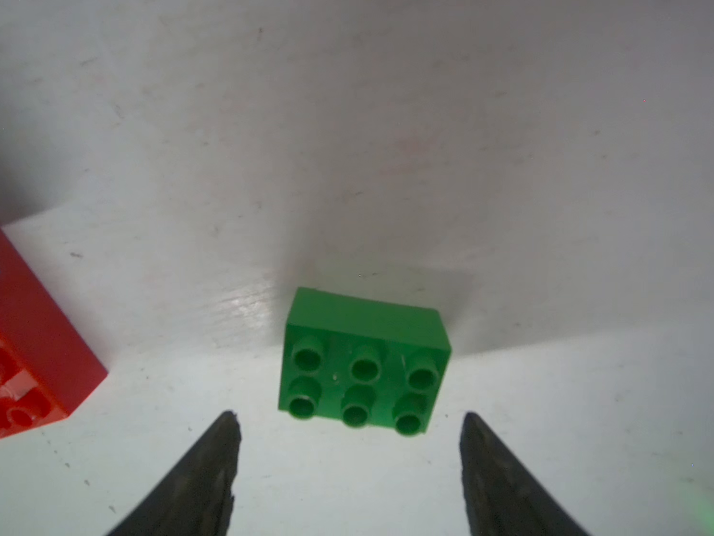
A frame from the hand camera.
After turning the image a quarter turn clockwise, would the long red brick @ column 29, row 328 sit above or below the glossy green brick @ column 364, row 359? Above
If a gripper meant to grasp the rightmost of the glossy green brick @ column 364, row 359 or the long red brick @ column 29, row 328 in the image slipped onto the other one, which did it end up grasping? The long red brick
